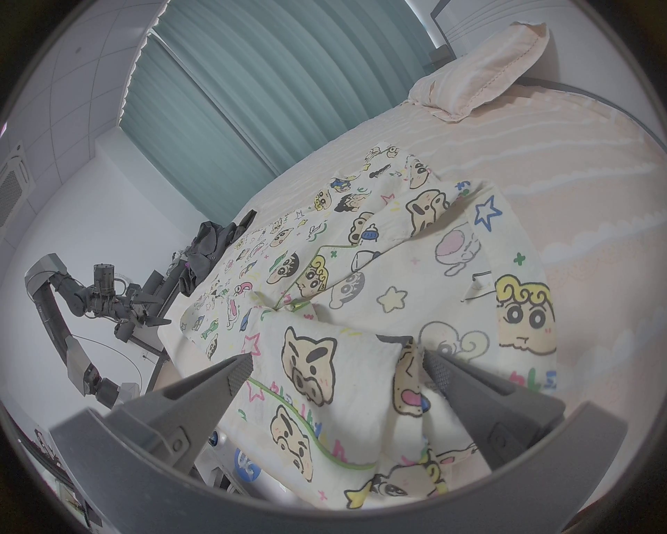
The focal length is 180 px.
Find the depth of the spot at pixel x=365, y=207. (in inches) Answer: I'd estimate 8.0in.
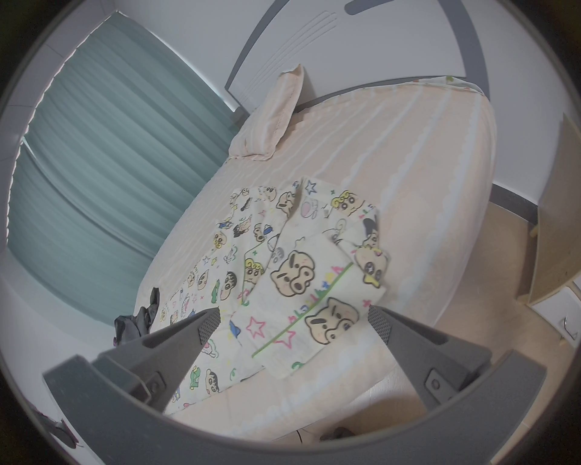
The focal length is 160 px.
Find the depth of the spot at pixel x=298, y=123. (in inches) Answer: I'd estimate 21.7in.
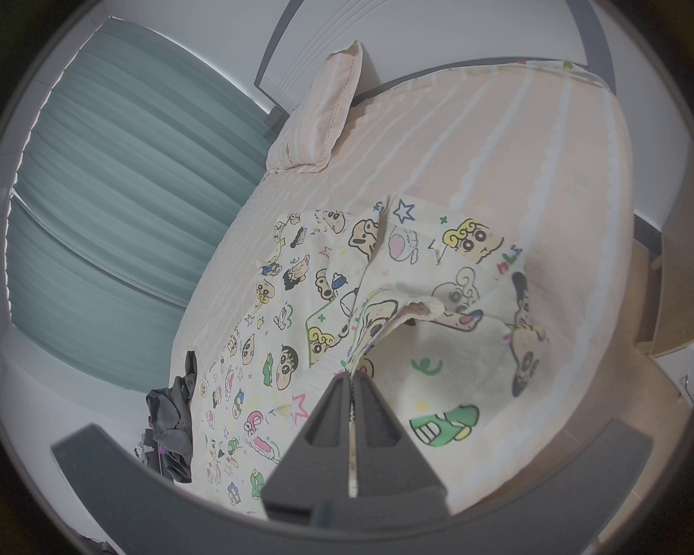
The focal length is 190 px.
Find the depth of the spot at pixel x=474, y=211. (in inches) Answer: I'd estimate 6.1in.
